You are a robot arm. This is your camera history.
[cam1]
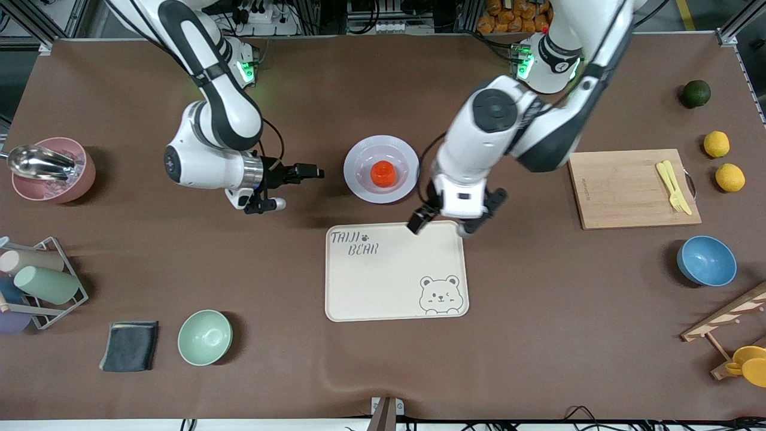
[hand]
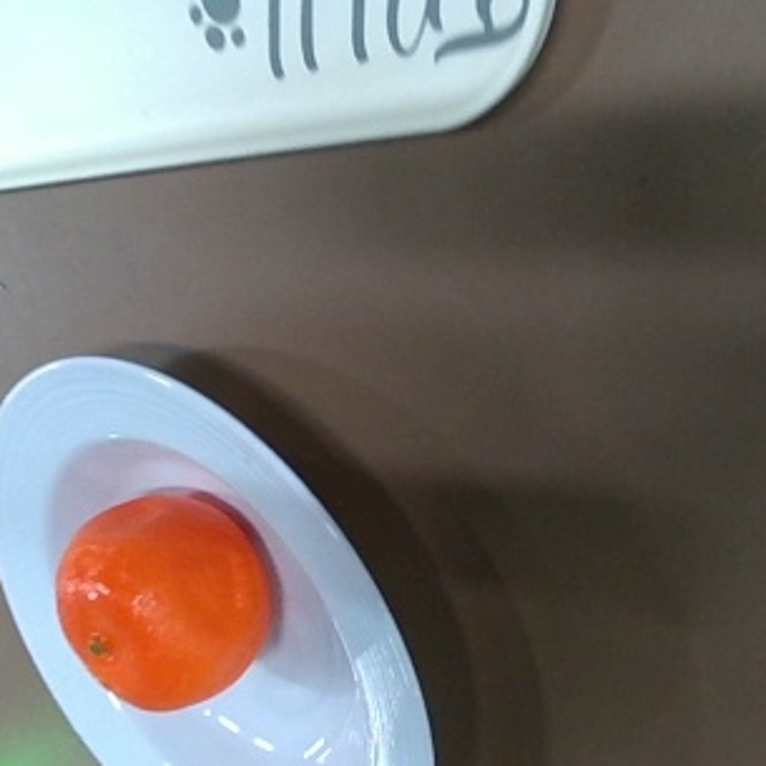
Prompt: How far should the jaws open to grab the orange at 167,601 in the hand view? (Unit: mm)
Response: It's about 71 mm across.

